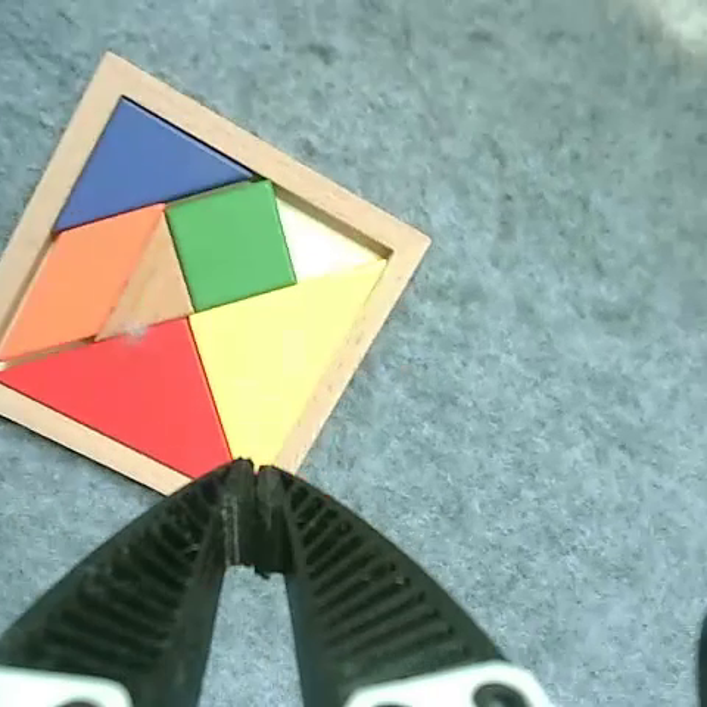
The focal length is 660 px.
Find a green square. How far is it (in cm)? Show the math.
Location: (229, 236)
Edge pixels: (216, 192), (246, 297)
Apparent span = sqrt((246 - 216)^2 + (297 - 192)^2) = 109 px
Real span: about 3.5 cm
Distance from the camera = focal length * real span / apparent span = 660 * 3.5 / 109 = 21.2 cm
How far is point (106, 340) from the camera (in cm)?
22.1
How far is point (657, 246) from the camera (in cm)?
23.7
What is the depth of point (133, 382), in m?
0.22
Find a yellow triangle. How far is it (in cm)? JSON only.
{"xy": [268, 346], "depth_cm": 22.5}
